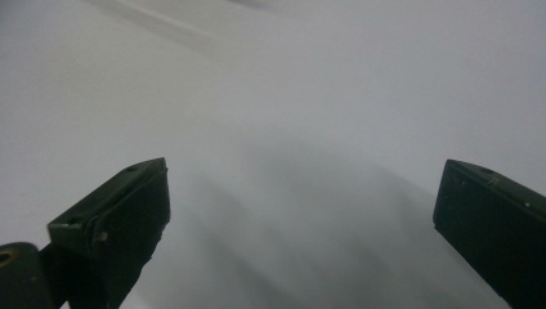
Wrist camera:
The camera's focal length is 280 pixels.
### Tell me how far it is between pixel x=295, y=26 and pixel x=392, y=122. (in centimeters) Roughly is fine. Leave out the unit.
12

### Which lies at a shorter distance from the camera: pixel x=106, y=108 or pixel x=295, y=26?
pixel x=106, y=108

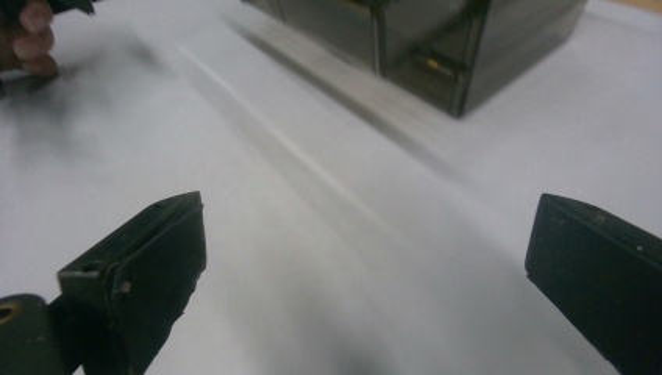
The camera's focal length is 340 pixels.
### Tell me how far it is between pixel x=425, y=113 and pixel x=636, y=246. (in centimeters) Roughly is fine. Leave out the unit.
18

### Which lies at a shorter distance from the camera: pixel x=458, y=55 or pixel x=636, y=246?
pixel x=636, y=246

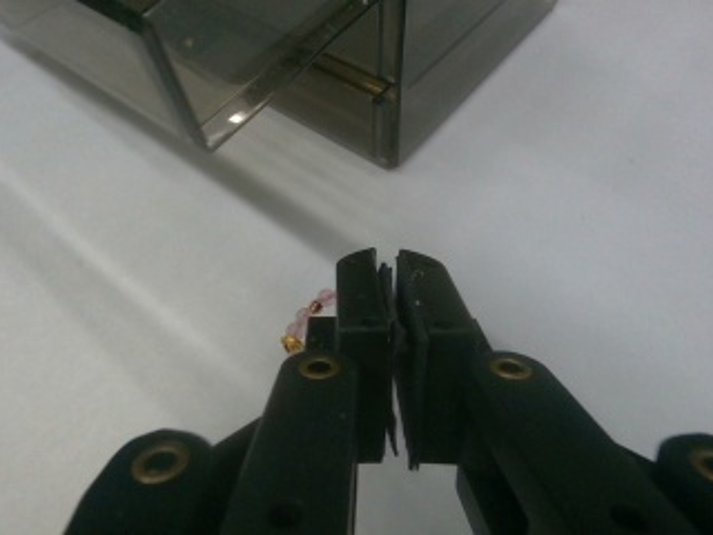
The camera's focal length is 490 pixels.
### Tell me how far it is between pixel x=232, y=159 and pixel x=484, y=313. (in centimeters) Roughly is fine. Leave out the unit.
11

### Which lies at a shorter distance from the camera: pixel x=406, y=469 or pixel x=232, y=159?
pixel x=406, y=469

